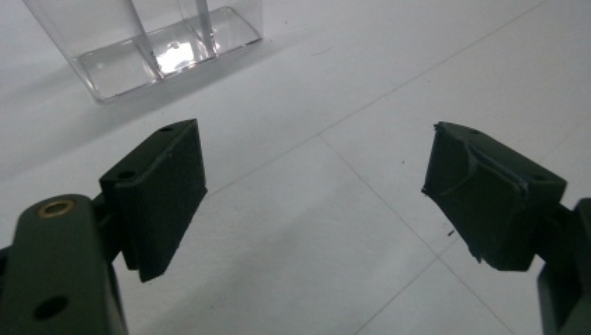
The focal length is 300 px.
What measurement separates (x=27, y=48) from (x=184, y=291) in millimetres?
222

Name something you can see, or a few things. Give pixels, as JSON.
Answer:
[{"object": "clear plastic compartment box", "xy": [149, 42]}]

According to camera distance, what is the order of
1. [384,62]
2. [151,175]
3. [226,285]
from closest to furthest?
[151,175] < [226,285] < [384,62]

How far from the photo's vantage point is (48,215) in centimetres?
6.7

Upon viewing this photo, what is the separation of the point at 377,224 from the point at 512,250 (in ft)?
0.269

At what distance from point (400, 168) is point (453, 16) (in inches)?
6.68

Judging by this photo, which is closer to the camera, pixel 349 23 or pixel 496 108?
pixel 496 108

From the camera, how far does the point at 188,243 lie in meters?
0.145

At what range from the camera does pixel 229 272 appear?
0.138 m

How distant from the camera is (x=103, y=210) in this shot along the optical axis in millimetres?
73

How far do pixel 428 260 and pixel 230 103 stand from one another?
146 mm

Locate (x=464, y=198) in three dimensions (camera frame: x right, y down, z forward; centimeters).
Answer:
(4.9, 0.9, 8.6)

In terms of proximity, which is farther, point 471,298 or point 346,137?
point 346,137

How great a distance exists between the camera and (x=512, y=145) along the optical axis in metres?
0.187

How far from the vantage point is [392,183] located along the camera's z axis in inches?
6.62

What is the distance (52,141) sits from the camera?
0.174 metres

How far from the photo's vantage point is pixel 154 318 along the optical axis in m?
0.127

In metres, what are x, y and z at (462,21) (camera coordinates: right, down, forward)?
(0.141, -0.122, 0.252)
